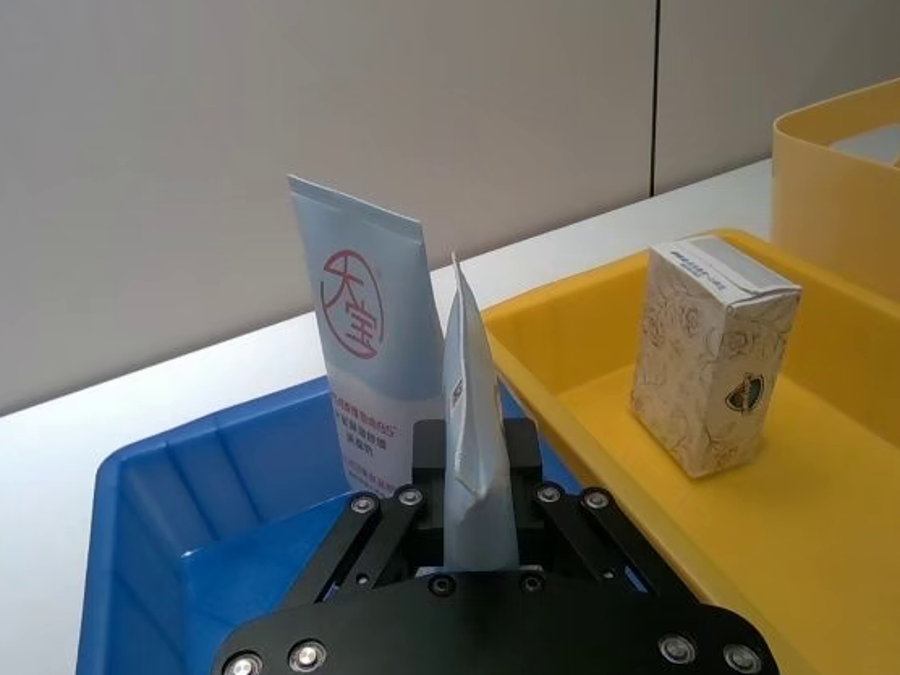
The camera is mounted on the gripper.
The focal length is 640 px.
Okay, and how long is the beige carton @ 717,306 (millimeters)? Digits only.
103
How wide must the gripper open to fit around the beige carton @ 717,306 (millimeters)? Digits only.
64
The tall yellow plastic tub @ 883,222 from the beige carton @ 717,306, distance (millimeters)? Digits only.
130
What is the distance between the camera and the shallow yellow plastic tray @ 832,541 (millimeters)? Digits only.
273
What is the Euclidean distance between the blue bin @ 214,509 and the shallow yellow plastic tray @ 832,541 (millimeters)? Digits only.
283
